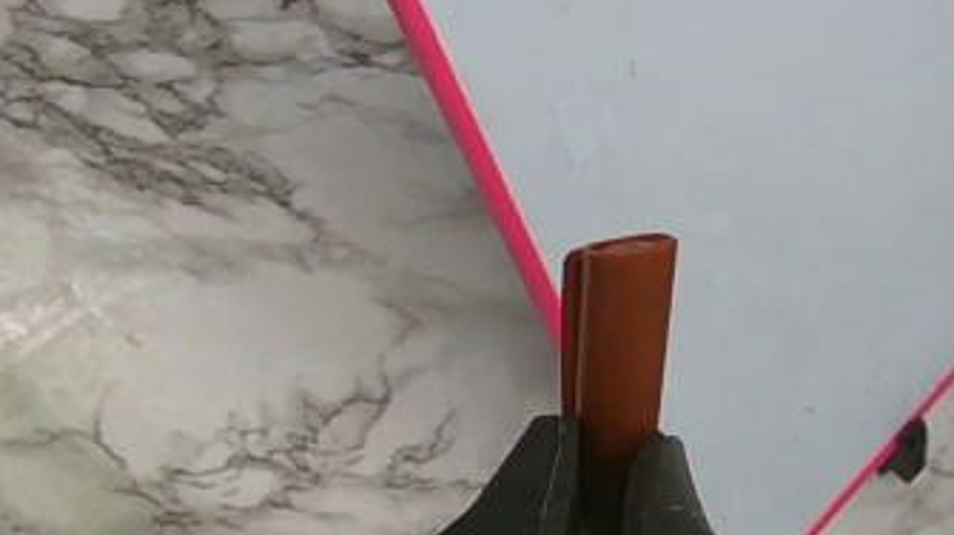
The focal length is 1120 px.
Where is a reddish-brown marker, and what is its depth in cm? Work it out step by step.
Location: (625, 334)
Endpoints: (562, 369), (661, 380)
Span in the image = sqrt((661 - 562)^2 + (380 - 369)^2) = 100 px
Physical span: about 1.3 cm
Distance = focal length * physical span / span in the image = 1120 * 1.3 / 100 = 14.6 cm
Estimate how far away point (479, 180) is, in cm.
27.3
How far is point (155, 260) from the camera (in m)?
0.372
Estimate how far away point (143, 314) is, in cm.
36.9
